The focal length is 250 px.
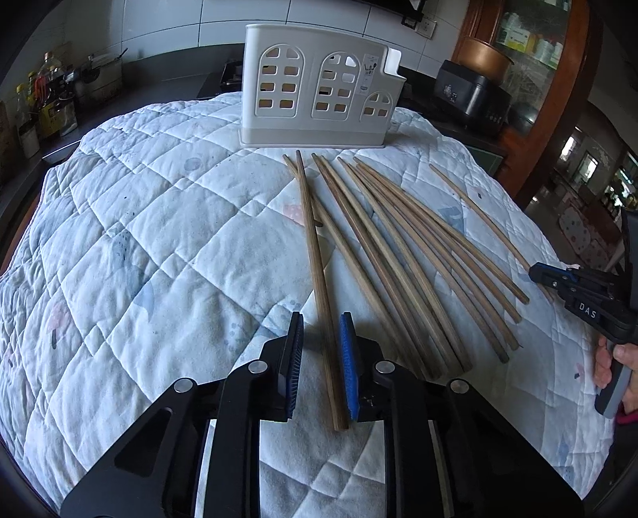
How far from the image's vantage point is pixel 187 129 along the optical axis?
265 mm

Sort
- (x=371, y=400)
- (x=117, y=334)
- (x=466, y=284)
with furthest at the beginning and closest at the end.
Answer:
(x=466, y=284)
(x=117, y=334)
(x=371, y=400)

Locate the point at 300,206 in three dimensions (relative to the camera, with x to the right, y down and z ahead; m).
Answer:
(-0.018, -0.041, 0.195)

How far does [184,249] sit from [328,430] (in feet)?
0.462

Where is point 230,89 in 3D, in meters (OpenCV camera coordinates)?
(-0.228, -0.419, 0.476)

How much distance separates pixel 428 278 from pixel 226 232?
0.151 metres

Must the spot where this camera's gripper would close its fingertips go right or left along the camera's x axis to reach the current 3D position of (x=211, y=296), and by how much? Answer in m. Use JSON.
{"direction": "left", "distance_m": 0.064}

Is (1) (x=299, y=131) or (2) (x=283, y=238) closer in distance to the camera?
(2) (x=283, y=238)

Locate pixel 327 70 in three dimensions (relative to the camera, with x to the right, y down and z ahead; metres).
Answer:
(0.006, -0.191, 0.198)

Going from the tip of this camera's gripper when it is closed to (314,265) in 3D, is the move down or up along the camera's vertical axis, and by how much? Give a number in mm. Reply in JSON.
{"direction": "up", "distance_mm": 30}

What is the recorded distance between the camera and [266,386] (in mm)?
68

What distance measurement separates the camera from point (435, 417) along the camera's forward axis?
0.055m

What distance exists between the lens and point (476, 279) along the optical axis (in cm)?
18.3

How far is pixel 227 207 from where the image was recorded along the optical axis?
0.180 meters

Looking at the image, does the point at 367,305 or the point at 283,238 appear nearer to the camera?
the point at 367,305

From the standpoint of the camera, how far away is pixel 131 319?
110 millimetres

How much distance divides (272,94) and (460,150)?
367 mm

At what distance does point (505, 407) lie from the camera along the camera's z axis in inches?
4.33

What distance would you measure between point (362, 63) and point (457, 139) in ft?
2.023

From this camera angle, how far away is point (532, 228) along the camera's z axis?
270 mm

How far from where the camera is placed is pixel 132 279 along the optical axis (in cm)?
12.5

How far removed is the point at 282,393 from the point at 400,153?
12.95 inches

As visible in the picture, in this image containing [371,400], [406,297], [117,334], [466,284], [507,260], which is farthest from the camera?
[507,260]

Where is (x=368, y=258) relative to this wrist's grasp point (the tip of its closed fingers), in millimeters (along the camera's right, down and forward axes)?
(33, -34, 43)

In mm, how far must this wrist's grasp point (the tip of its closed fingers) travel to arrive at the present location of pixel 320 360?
21

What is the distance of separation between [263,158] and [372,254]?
15.2 cm
